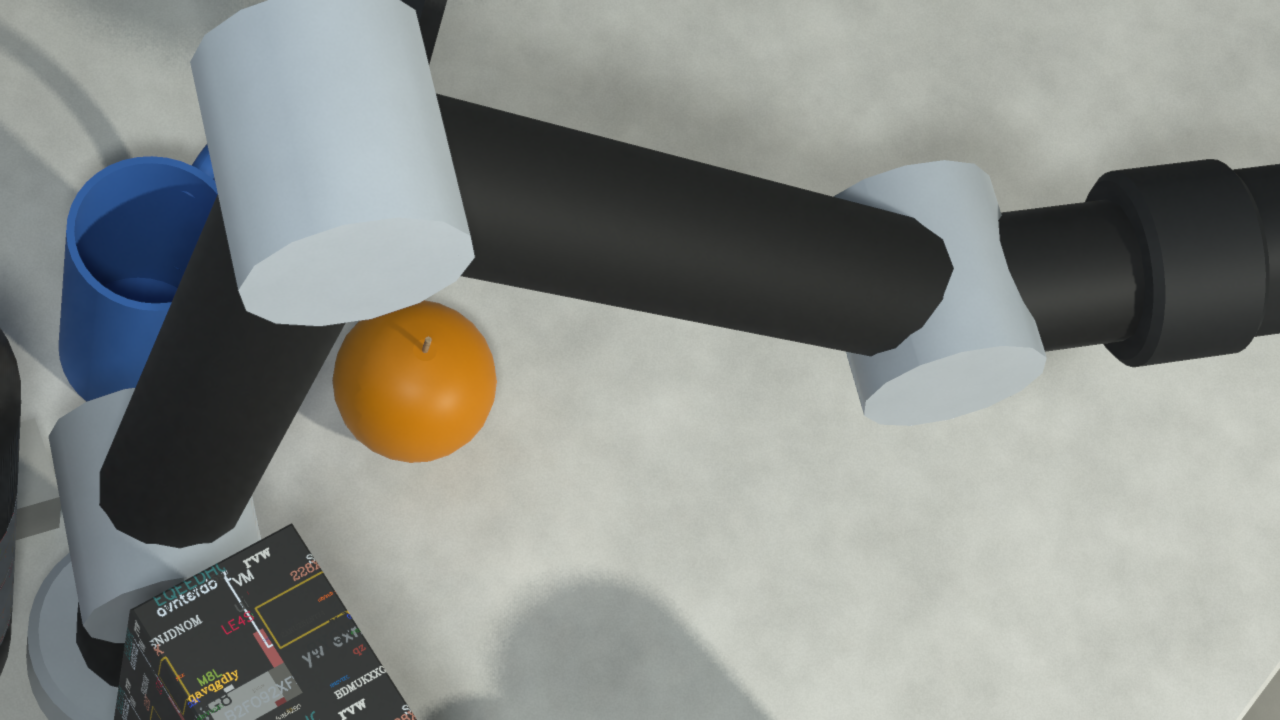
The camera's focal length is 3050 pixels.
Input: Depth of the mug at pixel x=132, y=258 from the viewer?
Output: 1.24 m
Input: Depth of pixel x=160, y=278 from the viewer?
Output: 1.25 m
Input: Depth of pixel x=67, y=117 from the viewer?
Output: 1.28 m
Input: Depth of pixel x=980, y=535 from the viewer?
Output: 1.29 m
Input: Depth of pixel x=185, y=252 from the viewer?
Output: 1.22 m
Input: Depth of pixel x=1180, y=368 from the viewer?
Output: 1.34 m
